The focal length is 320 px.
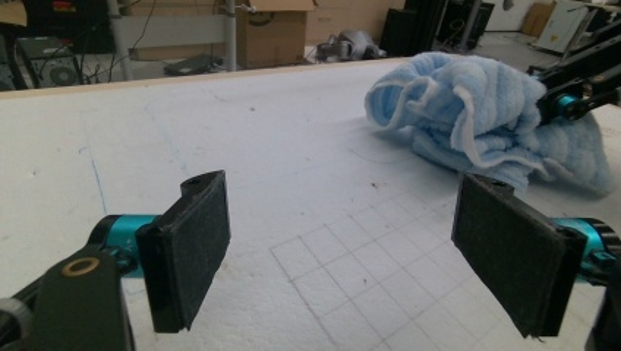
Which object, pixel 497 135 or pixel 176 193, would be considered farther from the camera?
pixel 497 135

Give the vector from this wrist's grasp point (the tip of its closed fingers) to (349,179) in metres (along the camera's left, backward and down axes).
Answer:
(-0.020, -0.131, -0.005)

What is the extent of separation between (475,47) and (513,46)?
2.533 feet

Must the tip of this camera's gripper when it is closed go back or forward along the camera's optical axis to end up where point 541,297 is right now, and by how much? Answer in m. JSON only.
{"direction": "back", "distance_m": 0.048}

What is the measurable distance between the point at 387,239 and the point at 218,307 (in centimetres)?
10.5

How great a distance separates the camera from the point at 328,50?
2.57m

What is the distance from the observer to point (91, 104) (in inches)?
11.64

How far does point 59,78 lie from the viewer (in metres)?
1.28

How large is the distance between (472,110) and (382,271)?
0.13 metres

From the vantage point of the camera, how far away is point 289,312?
0.491 feet

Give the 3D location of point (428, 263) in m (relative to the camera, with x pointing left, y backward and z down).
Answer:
(-0.068, -0.184, 0.051)

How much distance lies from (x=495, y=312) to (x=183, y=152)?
230 millimetres

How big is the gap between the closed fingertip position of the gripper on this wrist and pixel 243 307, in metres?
0.08

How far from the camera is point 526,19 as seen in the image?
3963 mm

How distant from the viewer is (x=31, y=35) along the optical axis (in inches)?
76.23

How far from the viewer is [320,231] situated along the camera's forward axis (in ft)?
0.64

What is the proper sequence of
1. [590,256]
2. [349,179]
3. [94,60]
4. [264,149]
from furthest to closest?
1. [94,60]
2. [264,149]
3. [349,179]
4. [590,256]

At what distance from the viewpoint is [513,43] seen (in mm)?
3956

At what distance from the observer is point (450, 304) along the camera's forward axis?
0.536 ft

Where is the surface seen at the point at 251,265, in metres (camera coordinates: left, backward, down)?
(0.032, -0.169, 0.048)

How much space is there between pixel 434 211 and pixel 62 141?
28.3 centimetres

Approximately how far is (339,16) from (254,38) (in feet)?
3.08

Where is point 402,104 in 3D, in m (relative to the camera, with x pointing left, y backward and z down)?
(-0.077, -0.269, -0.060)

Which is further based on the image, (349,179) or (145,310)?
(349,179)

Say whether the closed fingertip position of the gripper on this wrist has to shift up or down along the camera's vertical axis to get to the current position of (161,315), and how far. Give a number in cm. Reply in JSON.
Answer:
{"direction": "down", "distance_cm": 2.3}

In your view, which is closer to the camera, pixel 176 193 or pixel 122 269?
pixel 122 269

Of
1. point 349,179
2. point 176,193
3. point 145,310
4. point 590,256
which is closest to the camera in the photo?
point 590,256
